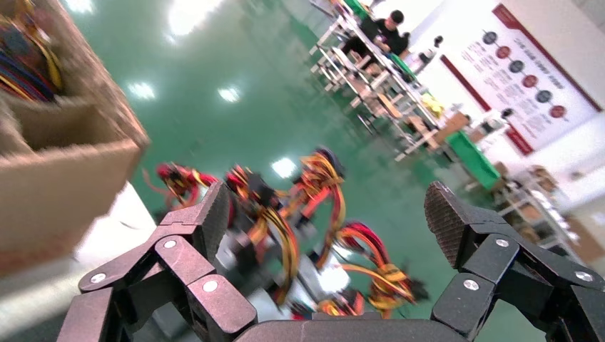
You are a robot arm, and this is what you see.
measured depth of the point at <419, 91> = 174in.
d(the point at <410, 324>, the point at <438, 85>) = 290in.
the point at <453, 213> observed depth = 5in.
